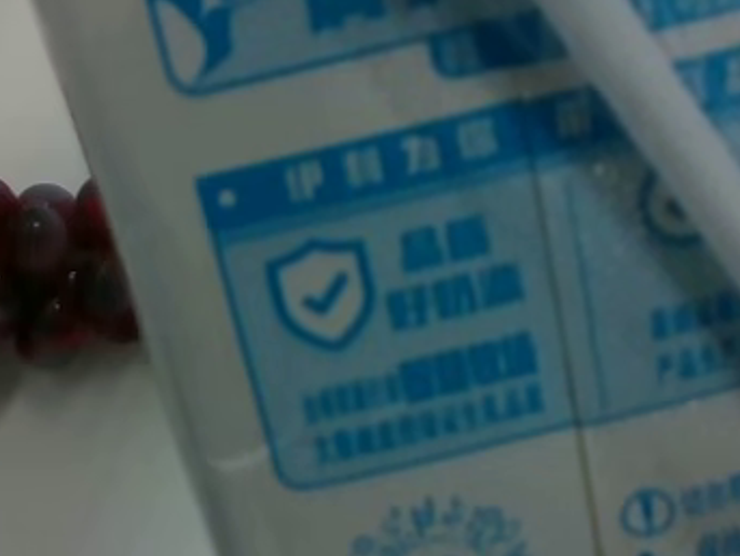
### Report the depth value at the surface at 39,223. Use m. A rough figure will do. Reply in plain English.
Looks like 0.38 metres.

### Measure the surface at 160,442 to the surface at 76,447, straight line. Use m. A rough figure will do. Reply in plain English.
~0.03 metres

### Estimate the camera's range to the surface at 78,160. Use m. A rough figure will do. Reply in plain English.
Estimated at 0.44 metres.

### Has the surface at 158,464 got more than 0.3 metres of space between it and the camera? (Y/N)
Y.

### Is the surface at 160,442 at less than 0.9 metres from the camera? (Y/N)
Y.

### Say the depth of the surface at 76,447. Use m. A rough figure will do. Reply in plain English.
Estimated at 0.41 metres.

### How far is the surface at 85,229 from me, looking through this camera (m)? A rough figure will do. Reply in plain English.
Somewhere near 0.39 metres.

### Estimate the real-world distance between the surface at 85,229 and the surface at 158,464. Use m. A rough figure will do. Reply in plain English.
0.07 metres or so.

